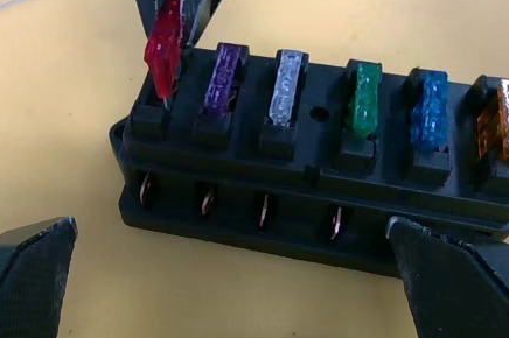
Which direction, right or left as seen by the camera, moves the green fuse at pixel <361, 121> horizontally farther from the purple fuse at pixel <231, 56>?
Right.
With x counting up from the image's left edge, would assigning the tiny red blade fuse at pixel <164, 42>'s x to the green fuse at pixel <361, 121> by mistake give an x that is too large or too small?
Too small.
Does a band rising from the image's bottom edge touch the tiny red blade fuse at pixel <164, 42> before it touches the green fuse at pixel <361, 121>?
No.
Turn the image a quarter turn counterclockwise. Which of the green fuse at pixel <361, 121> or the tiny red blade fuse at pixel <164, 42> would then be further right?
The green fuse.
